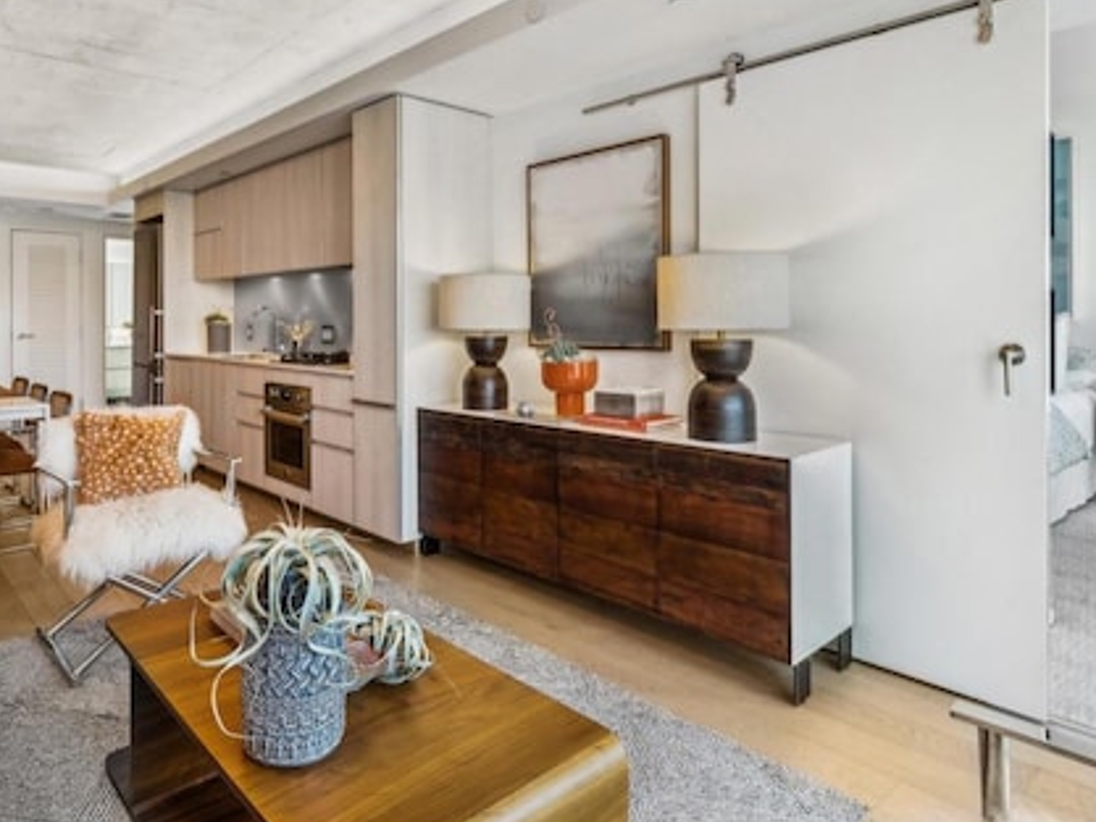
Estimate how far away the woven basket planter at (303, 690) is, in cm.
133.1
